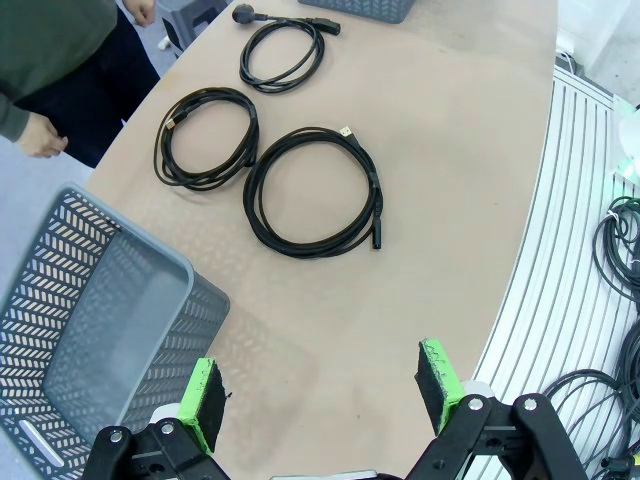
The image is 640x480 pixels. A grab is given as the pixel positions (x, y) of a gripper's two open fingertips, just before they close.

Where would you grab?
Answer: [[238, 207], [270, 199]]

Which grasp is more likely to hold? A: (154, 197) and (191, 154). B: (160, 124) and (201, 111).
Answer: A

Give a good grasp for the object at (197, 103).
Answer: [[151, 177], [181, 156]]

